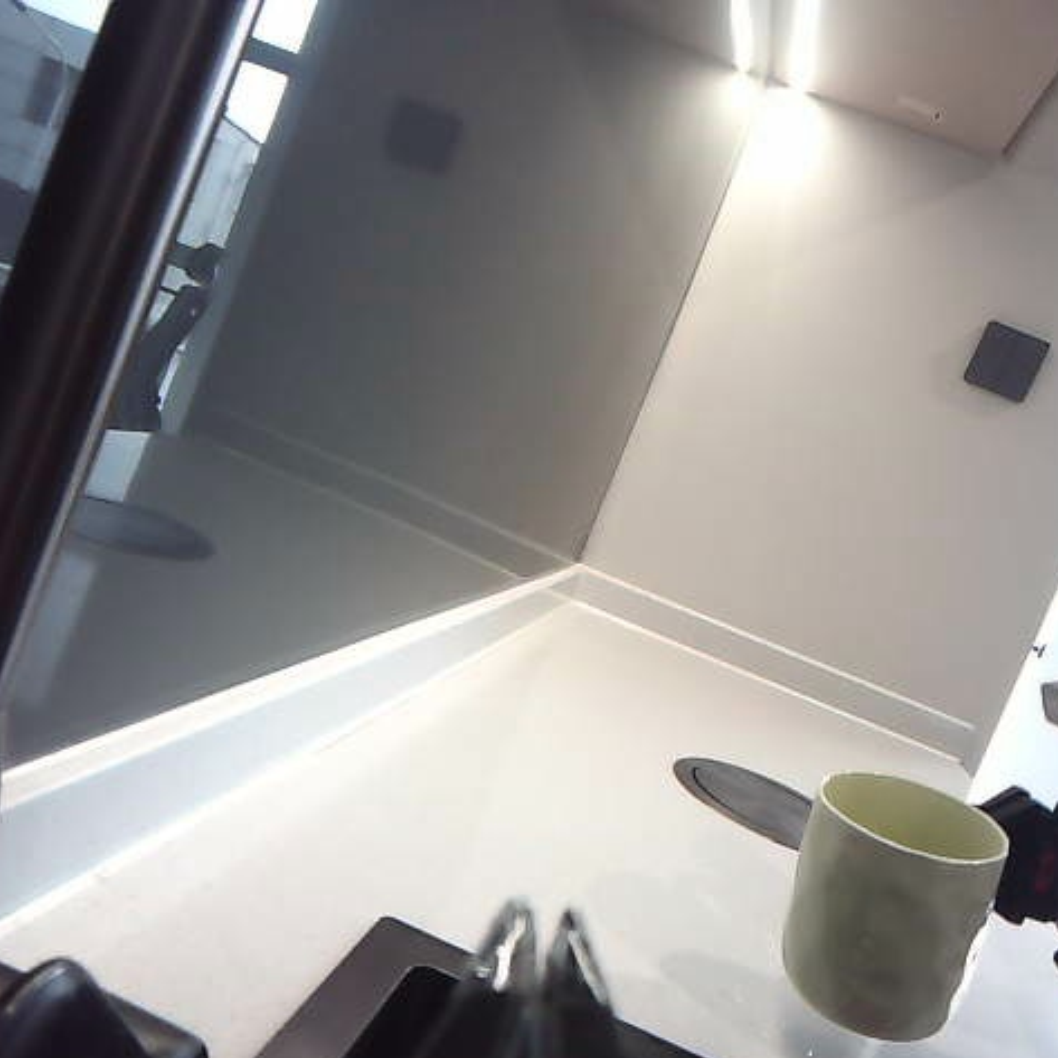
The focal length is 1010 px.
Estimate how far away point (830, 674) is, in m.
1.381
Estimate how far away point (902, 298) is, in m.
1.348
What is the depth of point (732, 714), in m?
1.127
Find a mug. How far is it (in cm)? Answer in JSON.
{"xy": [900, 860], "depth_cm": 44.2}
